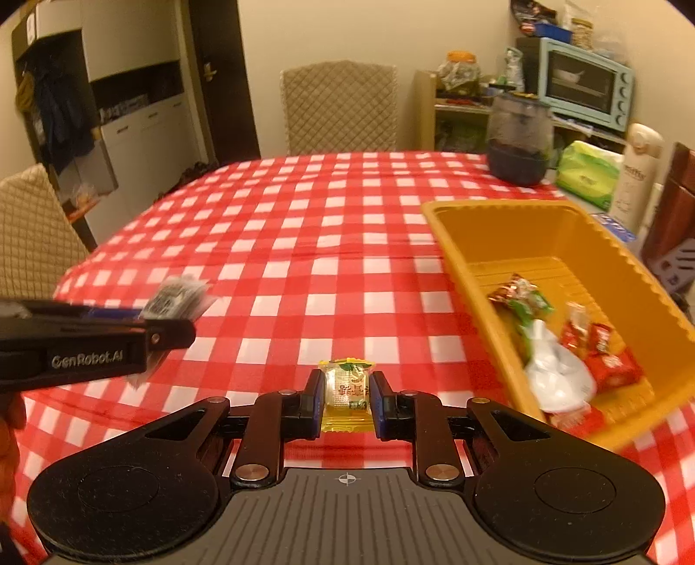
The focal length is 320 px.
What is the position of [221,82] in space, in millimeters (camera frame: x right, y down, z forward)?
(-1193, -2078, 2418)

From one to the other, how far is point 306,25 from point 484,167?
1.077 meters

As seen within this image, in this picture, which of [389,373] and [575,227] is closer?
[389,373]

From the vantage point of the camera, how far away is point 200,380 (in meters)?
0.251

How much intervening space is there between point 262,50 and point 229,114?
1.887 meters

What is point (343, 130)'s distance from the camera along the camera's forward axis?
1103 millimetres

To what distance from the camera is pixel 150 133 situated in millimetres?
2001

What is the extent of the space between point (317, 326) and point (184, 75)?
3252mm

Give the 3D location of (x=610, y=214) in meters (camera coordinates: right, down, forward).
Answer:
(0.442, -0.145, 0.395)

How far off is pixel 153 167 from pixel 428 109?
2234mm

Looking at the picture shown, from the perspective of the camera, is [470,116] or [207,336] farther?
[470,116]

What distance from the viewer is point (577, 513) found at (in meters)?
0.037

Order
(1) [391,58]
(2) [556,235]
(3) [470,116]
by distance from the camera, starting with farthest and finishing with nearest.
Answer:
(3) [470,116] > (1) [391,58] > (2) [556,235]

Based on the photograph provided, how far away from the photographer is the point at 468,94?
974 mm

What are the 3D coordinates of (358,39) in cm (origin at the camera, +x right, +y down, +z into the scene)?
(4.8, -107.8, 102.2)

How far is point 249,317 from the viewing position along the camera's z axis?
0.995ft

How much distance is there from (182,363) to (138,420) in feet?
0.224

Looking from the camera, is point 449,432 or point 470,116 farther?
point 470,116

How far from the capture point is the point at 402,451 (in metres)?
0.199

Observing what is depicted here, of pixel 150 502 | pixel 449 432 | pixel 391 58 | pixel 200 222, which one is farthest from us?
pixel 391 58

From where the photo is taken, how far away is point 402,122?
1239mm

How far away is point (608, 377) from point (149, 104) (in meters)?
3.160

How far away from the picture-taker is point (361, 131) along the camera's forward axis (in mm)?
1101
